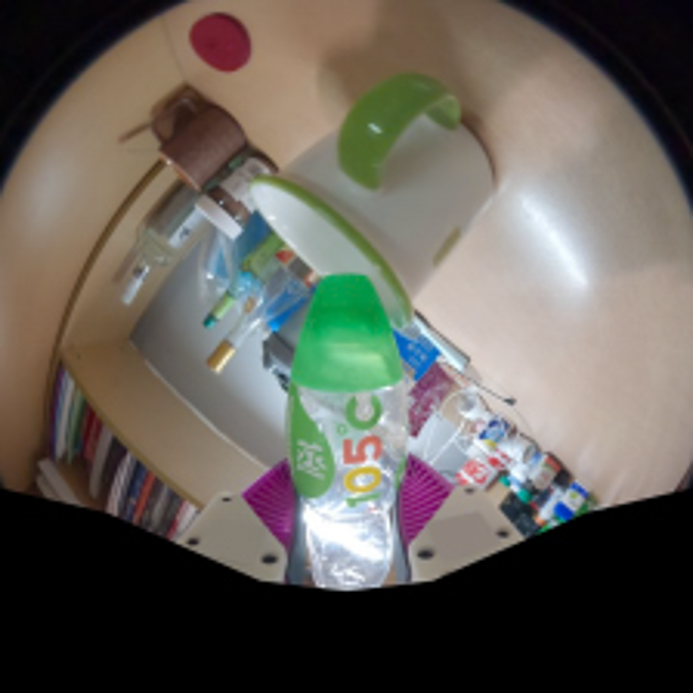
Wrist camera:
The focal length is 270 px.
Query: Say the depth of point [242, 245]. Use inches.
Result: 16.5 inches
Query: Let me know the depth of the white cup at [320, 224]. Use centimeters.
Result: 8.0 centimeters
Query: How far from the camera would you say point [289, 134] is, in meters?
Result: 0.197 meters
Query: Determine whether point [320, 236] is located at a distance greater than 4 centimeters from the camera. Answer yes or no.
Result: yes
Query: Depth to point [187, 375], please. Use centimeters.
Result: 65.6 centimeters
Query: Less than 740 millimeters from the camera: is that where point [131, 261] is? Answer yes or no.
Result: yes
